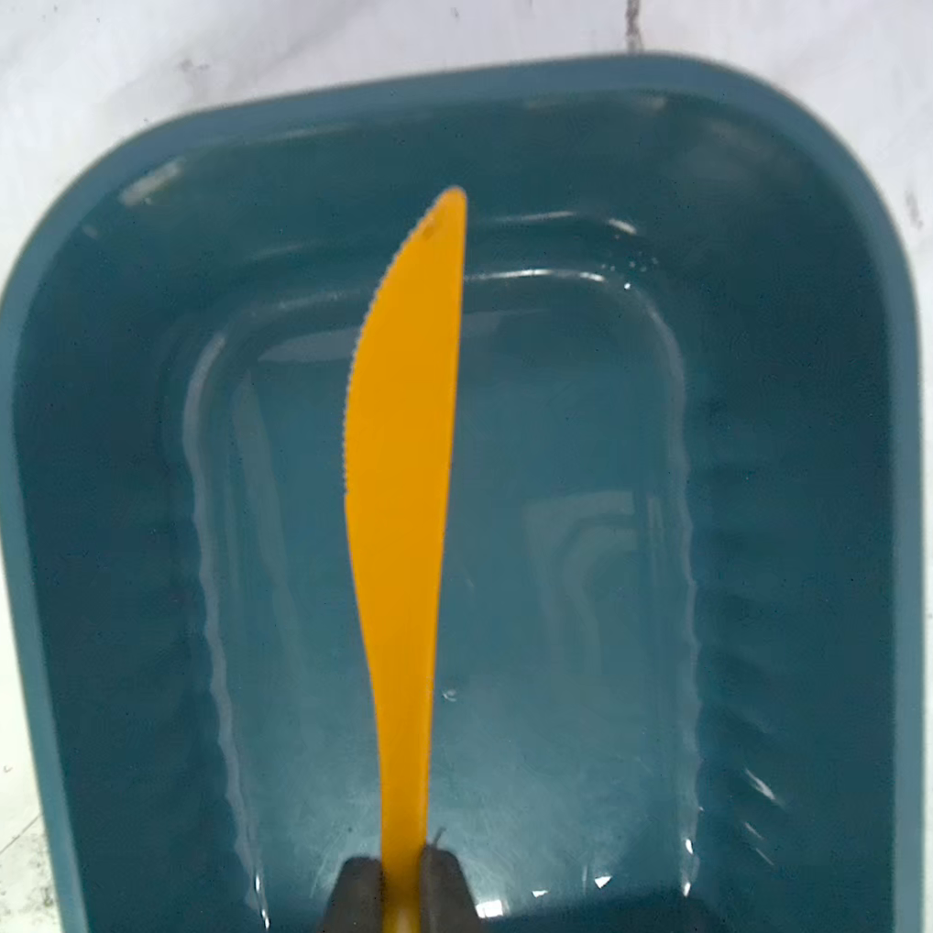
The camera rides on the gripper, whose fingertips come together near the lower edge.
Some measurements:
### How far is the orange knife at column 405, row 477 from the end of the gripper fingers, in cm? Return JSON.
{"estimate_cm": 5.9}

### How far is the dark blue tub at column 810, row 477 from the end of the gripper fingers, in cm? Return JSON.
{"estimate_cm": 11.3}

